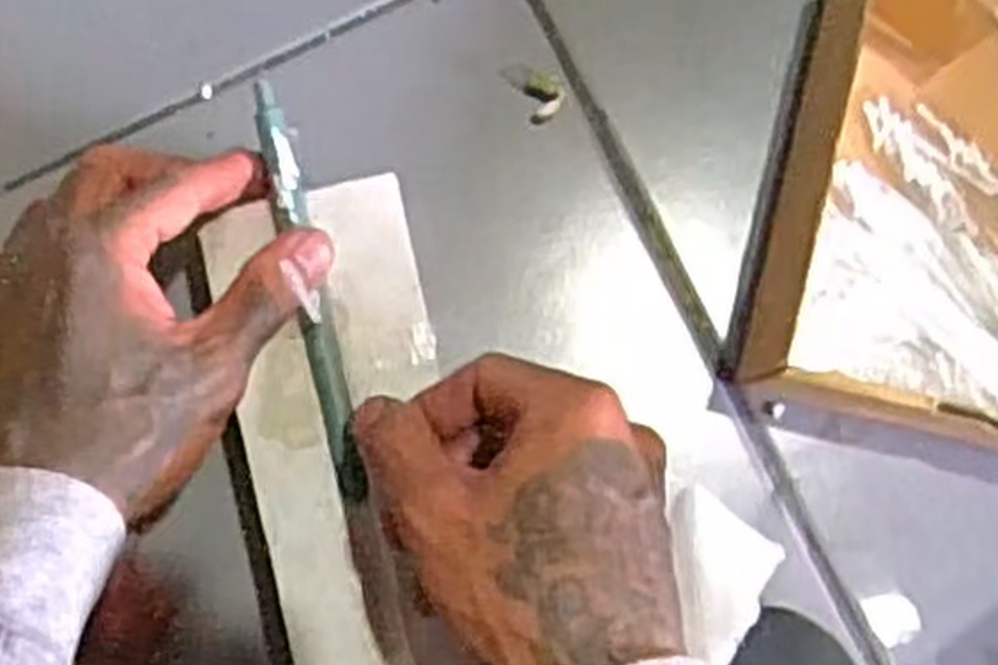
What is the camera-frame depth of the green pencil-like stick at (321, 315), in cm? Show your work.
Opposite edges: (260, 78), (356, 502)
Physical size parallel to the image plane ≈ 14.7 cm
Size in the image = sqrt((356 - 260)^2 + (502 - 78)^2) = 435 px
Focal length ≈ 1230 px
Depth = focal length * physical size / size in the image = 1230 * 14.7 / 435 = 41.6 cm
